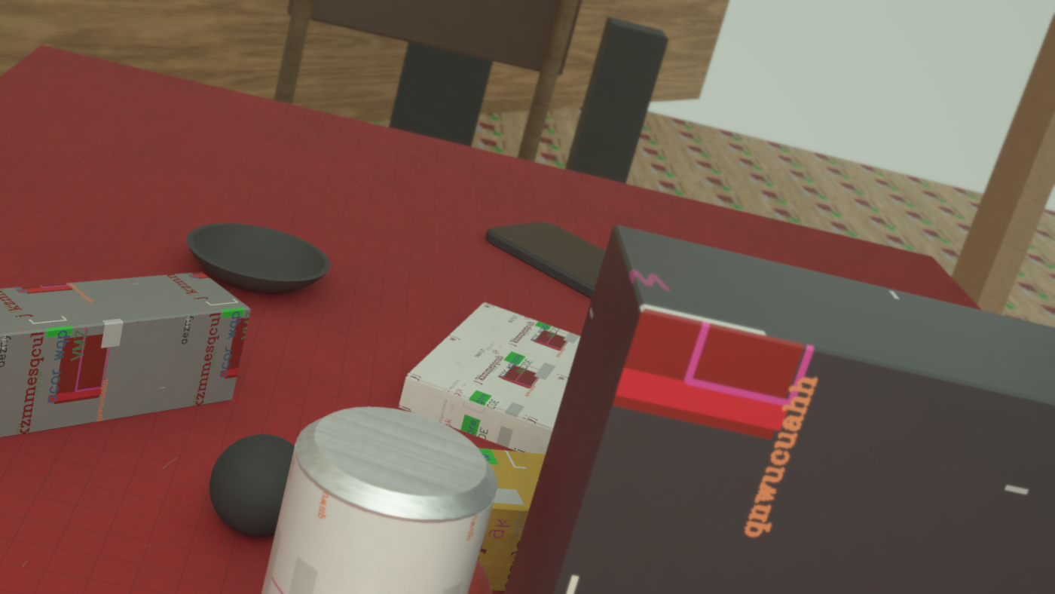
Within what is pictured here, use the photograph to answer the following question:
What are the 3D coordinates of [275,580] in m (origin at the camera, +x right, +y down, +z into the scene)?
(-0.064, 0.072, 0.363)

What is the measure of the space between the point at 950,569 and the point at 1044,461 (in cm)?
3.6

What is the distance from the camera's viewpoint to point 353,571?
13.63 inches

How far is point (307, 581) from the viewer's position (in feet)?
1.156

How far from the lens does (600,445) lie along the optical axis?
13.16 inches

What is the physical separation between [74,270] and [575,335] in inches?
10.62

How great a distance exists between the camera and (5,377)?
56.2 cm

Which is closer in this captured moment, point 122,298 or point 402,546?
point 402,546

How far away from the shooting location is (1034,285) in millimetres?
4321

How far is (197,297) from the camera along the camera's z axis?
632 mm

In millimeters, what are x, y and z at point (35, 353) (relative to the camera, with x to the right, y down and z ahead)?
(-196, 23, 567)

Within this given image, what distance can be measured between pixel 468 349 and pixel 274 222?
0.210 m

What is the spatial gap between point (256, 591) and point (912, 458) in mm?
273

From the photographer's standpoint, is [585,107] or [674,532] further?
[585,107]

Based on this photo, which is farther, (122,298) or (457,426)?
(457,426)

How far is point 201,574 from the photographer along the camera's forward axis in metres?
0.523

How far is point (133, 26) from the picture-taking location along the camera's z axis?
3.268m
